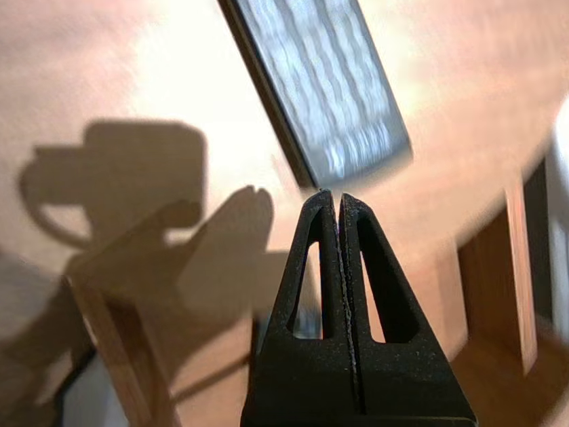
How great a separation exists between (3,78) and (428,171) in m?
0.177

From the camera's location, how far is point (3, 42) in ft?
0.539

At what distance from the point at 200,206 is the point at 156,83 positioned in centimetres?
5.2

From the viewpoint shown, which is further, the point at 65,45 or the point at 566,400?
the point at 566,400

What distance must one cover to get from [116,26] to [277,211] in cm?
9.5

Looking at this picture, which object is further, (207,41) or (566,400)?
(566,400)

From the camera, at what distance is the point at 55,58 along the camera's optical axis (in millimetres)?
167

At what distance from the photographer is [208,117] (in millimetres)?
183

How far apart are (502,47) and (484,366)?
236 millimetres

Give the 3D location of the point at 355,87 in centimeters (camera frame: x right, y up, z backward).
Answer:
(2.9, 5.1, -17.9)

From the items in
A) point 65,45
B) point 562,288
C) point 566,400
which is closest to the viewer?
point 65,45

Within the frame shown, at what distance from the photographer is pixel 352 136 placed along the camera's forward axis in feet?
0.596

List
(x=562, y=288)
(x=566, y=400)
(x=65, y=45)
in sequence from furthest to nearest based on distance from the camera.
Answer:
(x=562, y=288) → (x=566, y=400) → (x=65, y=45)

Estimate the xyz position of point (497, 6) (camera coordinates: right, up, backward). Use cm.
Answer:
(9.2, 9.0, -18.7)

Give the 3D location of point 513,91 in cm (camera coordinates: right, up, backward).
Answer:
(10.5, 5.6, -19.8)

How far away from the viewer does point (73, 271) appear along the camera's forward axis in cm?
18.4

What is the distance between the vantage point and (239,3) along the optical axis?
165mm

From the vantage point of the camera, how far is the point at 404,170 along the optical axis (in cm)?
19.9

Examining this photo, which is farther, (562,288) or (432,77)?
(562,288)

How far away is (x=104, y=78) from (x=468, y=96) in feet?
0.505

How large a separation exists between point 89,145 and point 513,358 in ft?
1.002

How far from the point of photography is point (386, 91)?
182 millimetres

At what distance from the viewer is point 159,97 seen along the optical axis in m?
0.178
